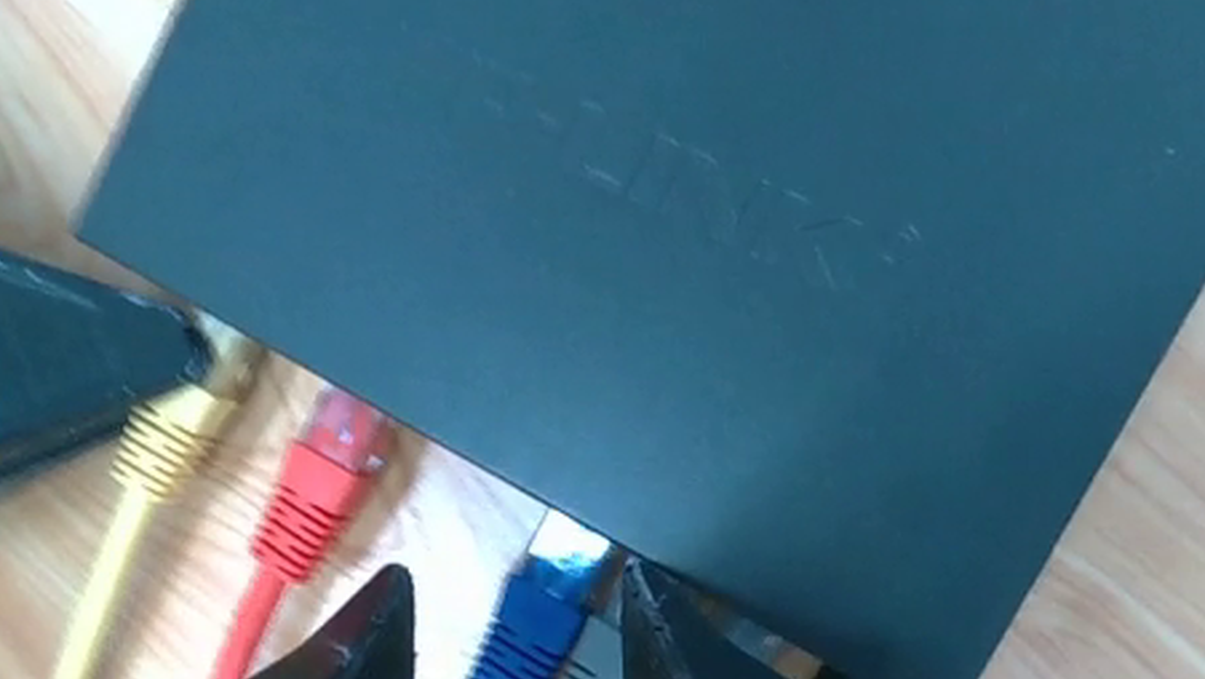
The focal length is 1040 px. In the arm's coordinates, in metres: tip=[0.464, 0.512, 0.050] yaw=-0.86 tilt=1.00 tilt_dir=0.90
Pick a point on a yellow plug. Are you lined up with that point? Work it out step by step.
Yellow plug: pixel (172, 431)
Going straight down, the gripper lands at: (534, 600)
Gap right in the picture ≈ -0.063 m
Gap up in the picture ≈ 0.028 m
Picture right, in the arm's axes = (cos(yaw), sin(yaw)) = (cos(-0.86), sin(-0.86)) = (0.652, -0.758)
Picture up, in the arm's axes = (-sin(yaw), cos(yaw)) = (0.758, 0.652)
Move = gap right * picture right + gap up * picture up = -0.063 * (0.652, -0.758) + 0.028 * (0.758, 0.652) = (-0.020, 0.066) m
Target = tip + move = (0.464, 0.512) + (-0.020, 0.066) = (0.444, 0.578) m
Length of the move = sqrt((-0.020)^2 + 0.066^2) = 0.069 m
Lined up (within 0.02 m)? 0.069 >= 0.02, so no
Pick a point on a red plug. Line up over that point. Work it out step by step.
Red plug: pixel (337, 453)
Going straight down, the gripper lands at: (534, 600)
Gap right in the picture ≈ -0.032 m
Gap up in the picture ≈ 0.024 m
Picture right, in the arm's axes = (cos(yaw), sin(yaw)) = (cos(-0.86), sin(-0.86)) = (0.652, -0.758)
Picture up, in the arm's axes = (-sin(yaw), cos(yaw)) = (0.758, 0.652)
Move = gap right * picture right + gap up * picture up = -0.032 * (0.652, -0.758) + 0.024 * (0.758, 0.652) = (-0.003, 0.040) m
Target = tip + move = (0.464, 0.512) + (-0.003, 0.040) = (0.461, 0.552) m
Length of the move = sqrt((-0.003)^2 + 0.040^2) = 0.040 m
Lined up before the move (within 0.02 m)? 0.040 >= 0.02, so no
